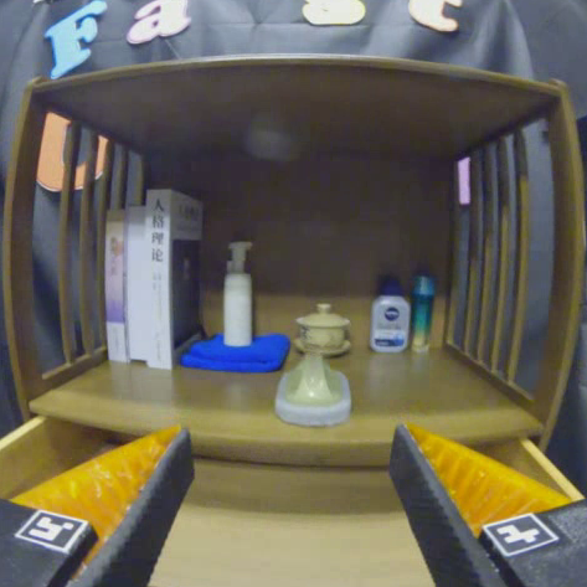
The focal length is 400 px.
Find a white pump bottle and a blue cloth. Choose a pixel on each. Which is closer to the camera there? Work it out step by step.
White pump bottle: at (237, 281), depth ≈ 63.2 cm
Blue cloth: at (210, 355), depth ≈ 54.0 cm
Compare the depths: 54.0 < 63.2
Closer: blue cloth
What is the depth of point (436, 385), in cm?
48.4
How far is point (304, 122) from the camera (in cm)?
48.4
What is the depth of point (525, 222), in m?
0.396
